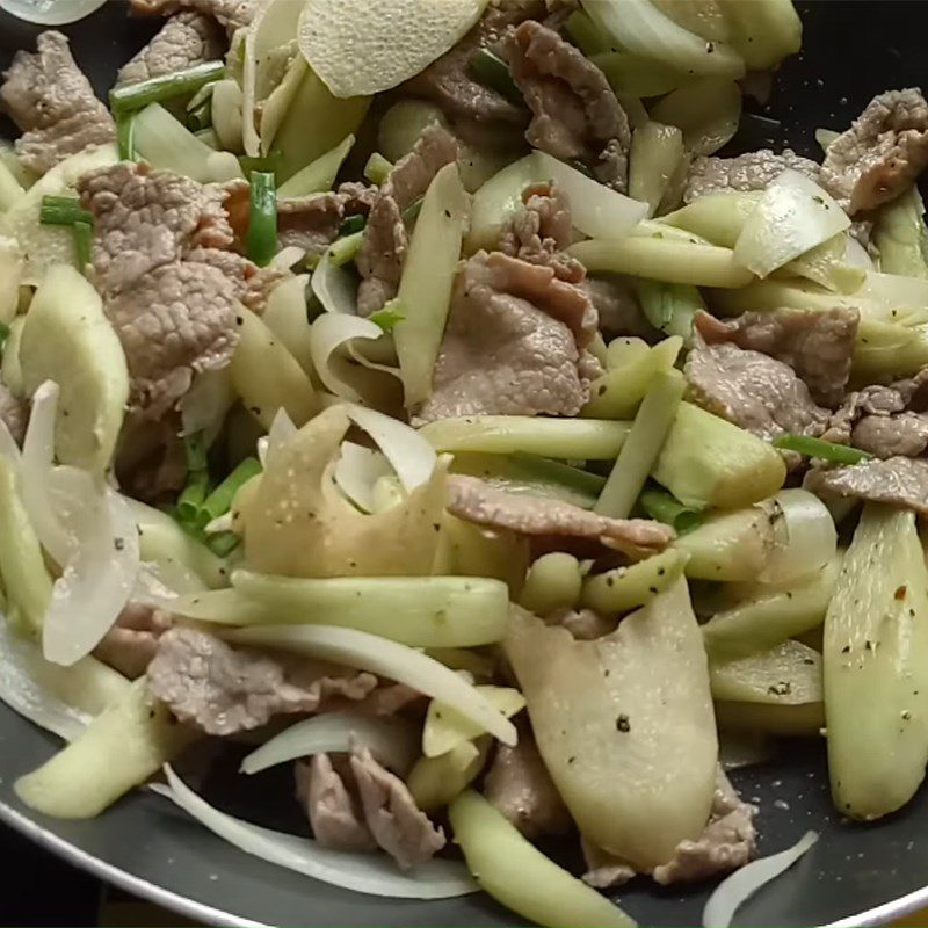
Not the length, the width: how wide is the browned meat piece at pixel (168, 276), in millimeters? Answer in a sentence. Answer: Side to side, the width of the browned meat piece at pixel (168, 276) is about 40mm.
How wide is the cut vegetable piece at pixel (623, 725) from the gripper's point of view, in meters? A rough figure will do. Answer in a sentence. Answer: Edge to edge, the cut vegetable piece at pixel (623, 725) spans 0.05m.
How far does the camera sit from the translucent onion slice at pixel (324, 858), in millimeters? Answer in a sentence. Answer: The depth of the translucent onion slice at pixel (324, 858) is 395mm.
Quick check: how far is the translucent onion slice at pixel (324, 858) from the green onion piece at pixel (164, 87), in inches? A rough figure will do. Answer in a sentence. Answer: The translucent onion slice at pixel (324, 858) and the green onion piece at pixel (164, 87) sit about 9in from each other.
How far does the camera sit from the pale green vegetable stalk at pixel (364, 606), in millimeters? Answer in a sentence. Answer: The depth of the pale green vegetable stalk at pixel (364, 606) is 404mm.
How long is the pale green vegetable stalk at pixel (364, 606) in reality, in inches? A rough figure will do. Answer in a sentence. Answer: In the real world, the longest dimension of the pale green vegetable stalk at pixel (364, 606) is about 3in.
